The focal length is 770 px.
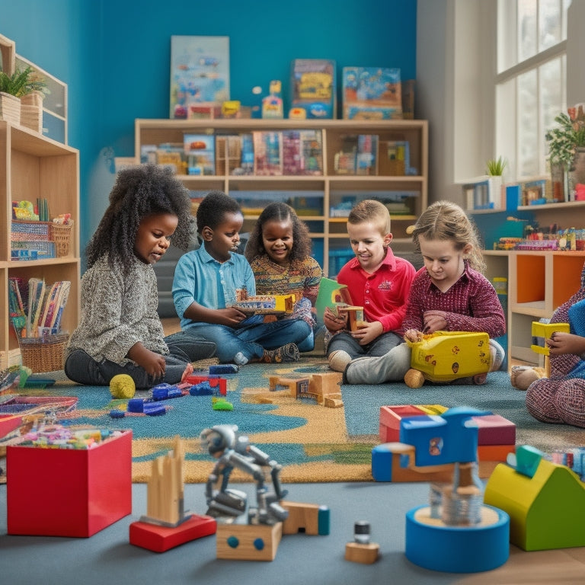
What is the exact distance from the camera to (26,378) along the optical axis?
234cm

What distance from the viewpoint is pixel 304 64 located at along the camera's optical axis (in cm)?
541

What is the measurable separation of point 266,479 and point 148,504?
306 mm

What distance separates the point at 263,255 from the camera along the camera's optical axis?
3.20 meters

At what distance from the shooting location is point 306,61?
541 cm

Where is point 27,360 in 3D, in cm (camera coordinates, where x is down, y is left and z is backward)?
(24, 93, -271)

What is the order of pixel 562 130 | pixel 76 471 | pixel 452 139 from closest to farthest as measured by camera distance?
1. pixel 76 471
2. pixel 562 130
3. pixel 452 139

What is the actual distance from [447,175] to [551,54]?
120cm

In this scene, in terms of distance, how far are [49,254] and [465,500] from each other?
97.8 inches

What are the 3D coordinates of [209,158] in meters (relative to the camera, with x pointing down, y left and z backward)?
(-0.90, 0.56, -5.23)

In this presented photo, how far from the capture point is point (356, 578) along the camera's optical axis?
3.21 ft

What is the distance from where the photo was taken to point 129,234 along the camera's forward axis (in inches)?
89.8

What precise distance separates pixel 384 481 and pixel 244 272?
5.66ft

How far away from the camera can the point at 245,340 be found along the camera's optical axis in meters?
2.98

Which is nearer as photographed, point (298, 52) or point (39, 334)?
point (39, 334)

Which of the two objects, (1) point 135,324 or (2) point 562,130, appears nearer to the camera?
(1) point 135,324

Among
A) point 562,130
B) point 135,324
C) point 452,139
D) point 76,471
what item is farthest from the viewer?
point 452,139

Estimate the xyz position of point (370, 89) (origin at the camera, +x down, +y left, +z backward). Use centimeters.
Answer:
(-140, -54, -534)

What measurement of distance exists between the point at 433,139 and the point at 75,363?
3.52m

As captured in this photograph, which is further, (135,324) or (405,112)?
(405,112)

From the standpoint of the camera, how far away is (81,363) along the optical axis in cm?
232

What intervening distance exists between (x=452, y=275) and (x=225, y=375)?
0.81m

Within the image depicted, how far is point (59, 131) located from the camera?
12.8ft
